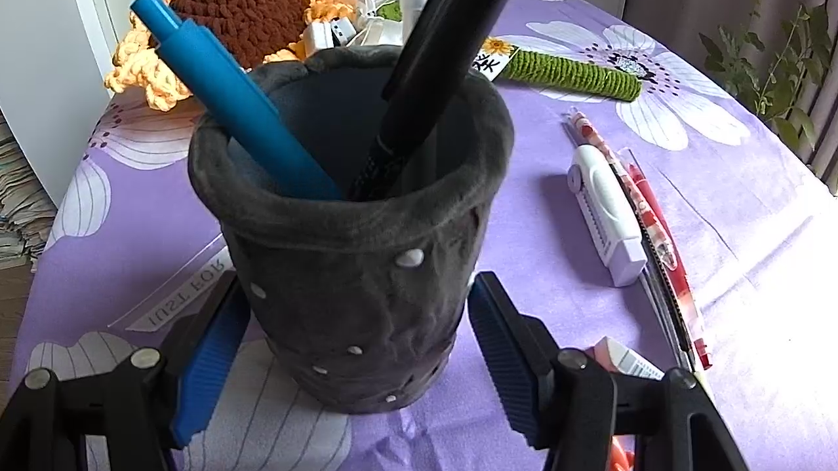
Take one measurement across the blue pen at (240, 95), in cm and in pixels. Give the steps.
Real size ≈ 1.1 cm
Endpoints: (214, 118), (255, 83)
Size in the image = √((255 − 214)² + (118 − 83)²) = 54 px
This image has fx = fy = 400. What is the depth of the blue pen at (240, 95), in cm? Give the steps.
Distance from the camera = focal length × real size ÷ size in the image = 400 × 1.1 ÷ 54 = 8.1 cm
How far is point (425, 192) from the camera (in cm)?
6.5
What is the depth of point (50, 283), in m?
0.16
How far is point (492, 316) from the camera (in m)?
0.10
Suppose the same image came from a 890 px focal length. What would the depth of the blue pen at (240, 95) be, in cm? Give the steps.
Distance from the camera = focal length × real size ÷ size in the image = 890 × 1.1 ÷ 54 = 18.1 cm
